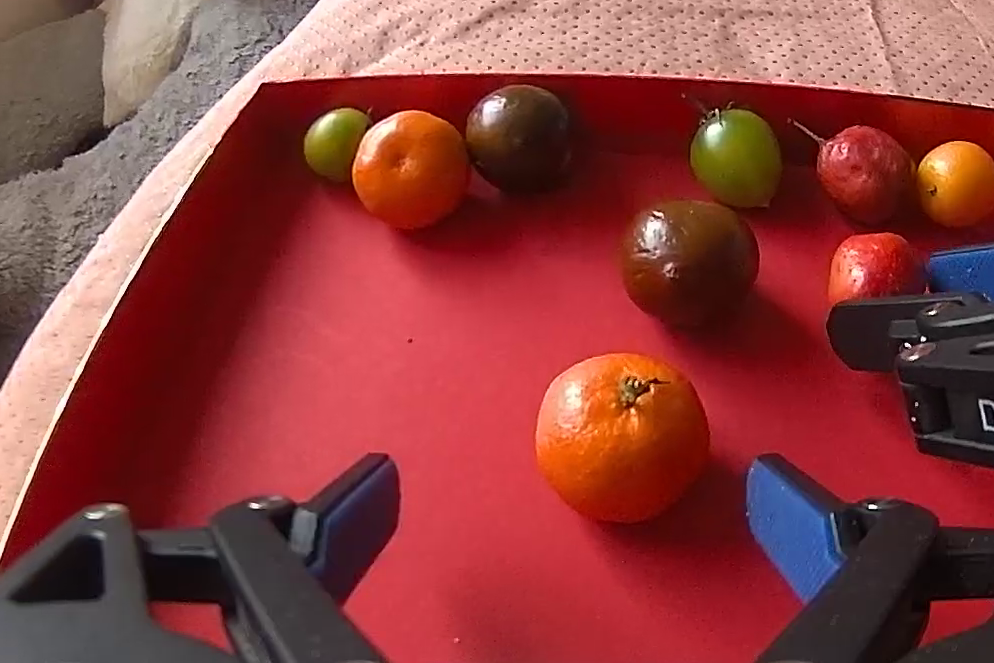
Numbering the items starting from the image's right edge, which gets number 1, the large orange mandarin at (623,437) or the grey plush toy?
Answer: the large orange mandarin
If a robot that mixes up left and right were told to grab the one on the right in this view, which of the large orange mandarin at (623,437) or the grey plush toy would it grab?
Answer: the grey plush toy
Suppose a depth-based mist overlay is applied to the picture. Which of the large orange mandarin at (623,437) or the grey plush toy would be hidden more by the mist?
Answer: the grey plush toy
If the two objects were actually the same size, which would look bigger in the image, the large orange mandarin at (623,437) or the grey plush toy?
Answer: the large orange mandarin
